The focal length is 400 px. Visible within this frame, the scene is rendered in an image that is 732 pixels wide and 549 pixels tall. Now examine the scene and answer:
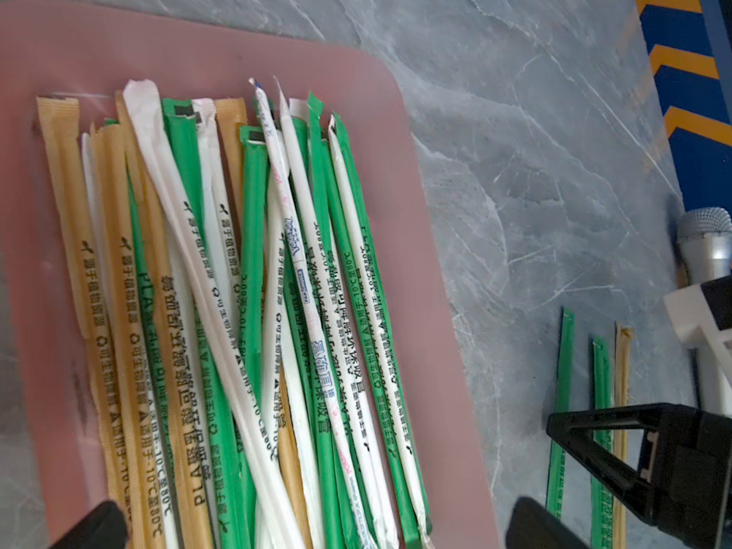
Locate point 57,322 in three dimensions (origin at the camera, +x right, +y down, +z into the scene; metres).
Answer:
(-0.125, 0.018, 0.147)

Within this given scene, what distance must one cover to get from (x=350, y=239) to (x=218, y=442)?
121 millimetres

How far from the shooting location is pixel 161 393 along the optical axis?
158mm

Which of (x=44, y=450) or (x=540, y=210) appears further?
(x=540, y=210)

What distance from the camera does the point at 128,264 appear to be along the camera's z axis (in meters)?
0.15

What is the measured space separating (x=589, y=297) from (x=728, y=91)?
0.39 metres

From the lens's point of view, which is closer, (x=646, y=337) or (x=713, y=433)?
(x=713, y=433)

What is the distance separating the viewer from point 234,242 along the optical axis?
19.0 centimetres

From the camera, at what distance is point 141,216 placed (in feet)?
0.54

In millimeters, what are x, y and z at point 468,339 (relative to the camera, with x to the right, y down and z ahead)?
(69, 43, 284)

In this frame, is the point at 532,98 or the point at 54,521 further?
the point at 532,98

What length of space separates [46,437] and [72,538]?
97 mm

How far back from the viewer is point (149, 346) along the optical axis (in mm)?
159

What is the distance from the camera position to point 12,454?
131mm

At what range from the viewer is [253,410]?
165mm

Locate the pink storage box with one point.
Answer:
[193, 38]

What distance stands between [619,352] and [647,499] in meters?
0.18

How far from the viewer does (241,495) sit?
6.34 inches
